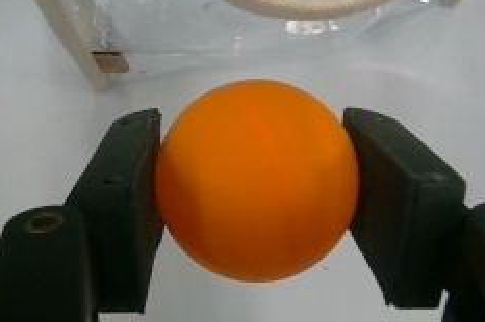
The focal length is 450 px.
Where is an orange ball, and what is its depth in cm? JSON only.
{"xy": [254, 179], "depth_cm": 8.8}
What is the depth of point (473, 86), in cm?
29.2
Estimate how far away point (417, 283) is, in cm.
8.2
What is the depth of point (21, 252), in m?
0.07
